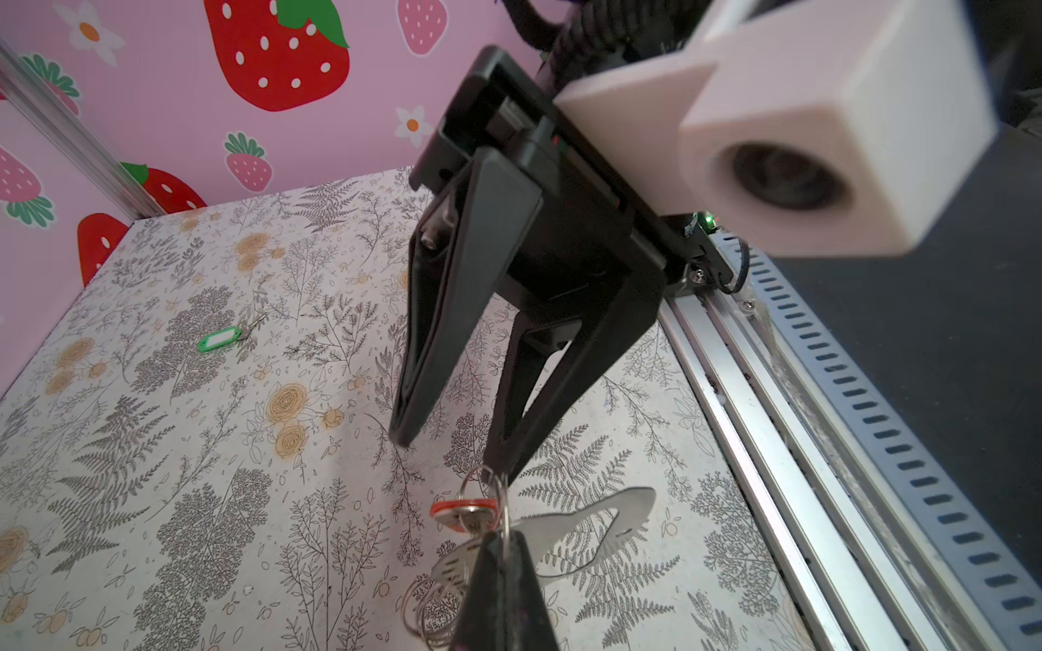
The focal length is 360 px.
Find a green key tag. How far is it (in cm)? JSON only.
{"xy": [222, 337], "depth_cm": 40.9}
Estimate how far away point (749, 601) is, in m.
0.228
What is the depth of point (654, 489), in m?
0.272
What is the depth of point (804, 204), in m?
0.068
